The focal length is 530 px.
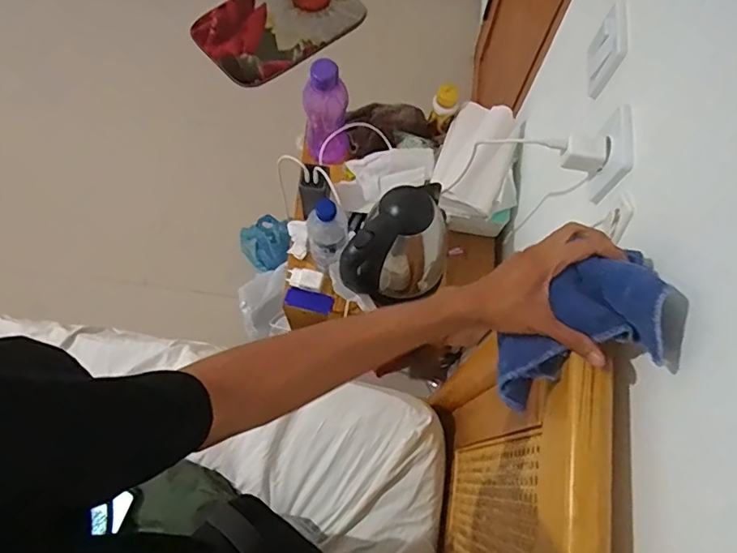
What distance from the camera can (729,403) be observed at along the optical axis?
491mm

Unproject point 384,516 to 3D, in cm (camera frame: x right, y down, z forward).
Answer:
(2.7, 40.1, 87.8)

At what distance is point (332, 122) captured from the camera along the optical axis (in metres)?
0.961

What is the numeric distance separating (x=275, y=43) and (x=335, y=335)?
69.63 inches

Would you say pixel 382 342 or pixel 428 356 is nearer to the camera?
pixel 382 342

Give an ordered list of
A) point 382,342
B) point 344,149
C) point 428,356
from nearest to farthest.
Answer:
1. point 382,342
2. point 344,149
3. point 428,356

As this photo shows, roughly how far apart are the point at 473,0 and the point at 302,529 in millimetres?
1992

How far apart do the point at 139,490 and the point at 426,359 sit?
874mm

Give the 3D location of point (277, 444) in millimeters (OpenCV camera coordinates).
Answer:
(-158, 293, 916)

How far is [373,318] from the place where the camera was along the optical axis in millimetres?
433

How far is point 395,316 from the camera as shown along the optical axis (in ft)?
1.434

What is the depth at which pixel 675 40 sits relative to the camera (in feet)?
1.922

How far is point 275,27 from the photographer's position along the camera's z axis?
1.936 m

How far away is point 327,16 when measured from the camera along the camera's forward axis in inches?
78.66

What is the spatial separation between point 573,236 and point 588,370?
120 mm

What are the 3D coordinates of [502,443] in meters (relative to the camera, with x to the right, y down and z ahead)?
(0.170, 0.211, 0.667)

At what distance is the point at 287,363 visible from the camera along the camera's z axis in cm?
40.7

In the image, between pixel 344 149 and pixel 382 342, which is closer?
pixel 382 342

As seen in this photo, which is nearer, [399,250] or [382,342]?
[382,342]

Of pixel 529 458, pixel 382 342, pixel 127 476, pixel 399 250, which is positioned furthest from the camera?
pixel 399 250

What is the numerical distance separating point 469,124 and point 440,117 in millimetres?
65

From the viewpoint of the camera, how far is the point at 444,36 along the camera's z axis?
6.624ft

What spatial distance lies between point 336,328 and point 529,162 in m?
0.657
